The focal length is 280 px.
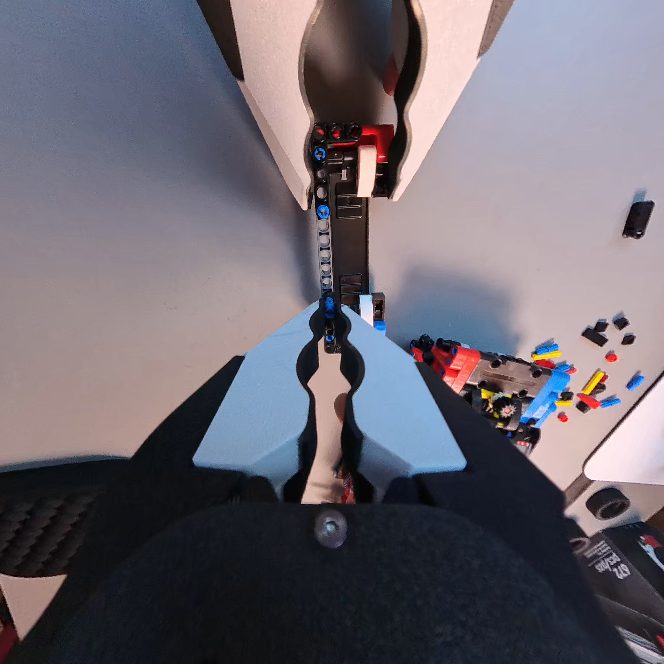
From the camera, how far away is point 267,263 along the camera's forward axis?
0.582 feet

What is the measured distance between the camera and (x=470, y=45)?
9.1 centimetres

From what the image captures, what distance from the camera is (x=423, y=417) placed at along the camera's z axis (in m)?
0.075

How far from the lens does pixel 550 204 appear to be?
17.8 cm

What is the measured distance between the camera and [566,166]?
169mm

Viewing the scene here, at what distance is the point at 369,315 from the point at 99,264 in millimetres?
164

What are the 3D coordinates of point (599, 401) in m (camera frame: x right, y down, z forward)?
(0.254, 0.065, 0.266)

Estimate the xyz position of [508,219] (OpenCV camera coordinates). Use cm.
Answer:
(11.3, -7.3, 18.0)

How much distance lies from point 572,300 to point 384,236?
6.20 inches

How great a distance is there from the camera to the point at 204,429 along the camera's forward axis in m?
0.072

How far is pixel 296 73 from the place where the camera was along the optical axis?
9.1 centimetres

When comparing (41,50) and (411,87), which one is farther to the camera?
(41,50)

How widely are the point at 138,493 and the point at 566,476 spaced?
1.374ft

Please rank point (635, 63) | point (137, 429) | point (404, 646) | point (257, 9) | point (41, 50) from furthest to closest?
point (137, 429) > point (635, 63) > point (41, 50) > point (257, 9) > point (404, 646)

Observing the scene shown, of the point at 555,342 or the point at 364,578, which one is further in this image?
the point at 555,342

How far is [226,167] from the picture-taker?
15.2 cm

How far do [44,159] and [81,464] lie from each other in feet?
0.733

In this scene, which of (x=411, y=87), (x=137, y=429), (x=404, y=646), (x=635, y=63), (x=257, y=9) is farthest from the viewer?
(x=137, y=429)

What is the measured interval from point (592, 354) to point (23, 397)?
1.458 ft

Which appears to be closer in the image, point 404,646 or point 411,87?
point 404,646

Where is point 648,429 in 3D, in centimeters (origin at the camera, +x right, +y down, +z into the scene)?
(32.4, 9.9, 28.7)

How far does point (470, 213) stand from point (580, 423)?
25.1cm

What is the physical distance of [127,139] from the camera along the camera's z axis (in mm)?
142
